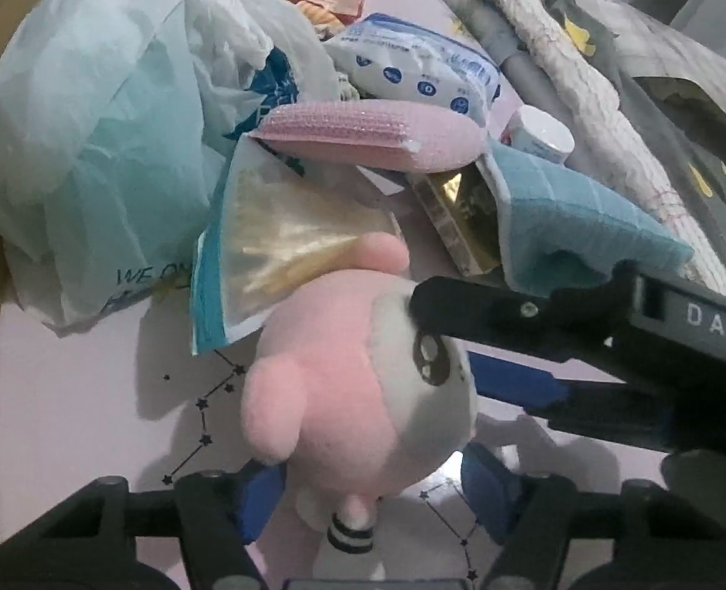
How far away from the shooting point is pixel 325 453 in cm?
13.0

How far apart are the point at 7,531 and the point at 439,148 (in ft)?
0.85

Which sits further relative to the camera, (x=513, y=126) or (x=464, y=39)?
(x=464, y=39)

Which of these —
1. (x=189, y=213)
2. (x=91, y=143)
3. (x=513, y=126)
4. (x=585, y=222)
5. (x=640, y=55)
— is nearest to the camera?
(x=91, y=143)

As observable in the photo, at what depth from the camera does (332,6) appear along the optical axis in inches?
15.74

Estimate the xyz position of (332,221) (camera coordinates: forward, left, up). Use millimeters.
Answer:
(193, 13, 31)

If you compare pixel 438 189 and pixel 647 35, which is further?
pixel 647 35

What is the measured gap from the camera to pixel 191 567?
2.41 inches

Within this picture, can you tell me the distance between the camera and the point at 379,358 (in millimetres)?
134

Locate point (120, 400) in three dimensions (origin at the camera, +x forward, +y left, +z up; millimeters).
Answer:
(189, 112, -45)

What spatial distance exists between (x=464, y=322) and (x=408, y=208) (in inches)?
6.82

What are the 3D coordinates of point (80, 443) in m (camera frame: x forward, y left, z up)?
(0.173, 0.127, -0.063)

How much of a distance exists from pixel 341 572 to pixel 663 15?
259.2 centimetres

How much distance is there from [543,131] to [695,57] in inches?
22.18

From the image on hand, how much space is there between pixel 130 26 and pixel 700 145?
63.8cm

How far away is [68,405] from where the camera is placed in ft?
0.59

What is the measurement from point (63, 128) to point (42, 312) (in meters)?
0.10

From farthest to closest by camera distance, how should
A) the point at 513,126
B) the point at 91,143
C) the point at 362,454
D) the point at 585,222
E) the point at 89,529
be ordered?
the point at 513,126
the point at 585,222
the point at 91,143
the point at 362,454
the point at 89,529

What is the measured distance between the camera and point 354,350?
0.13 m

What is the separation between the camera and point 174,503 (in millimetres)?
83

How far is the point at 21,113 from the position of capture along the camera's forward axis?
132 mm

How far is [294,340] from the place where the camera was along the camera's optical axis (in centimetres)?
13.9

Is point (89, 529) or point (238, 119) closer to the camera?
point (89, 529)
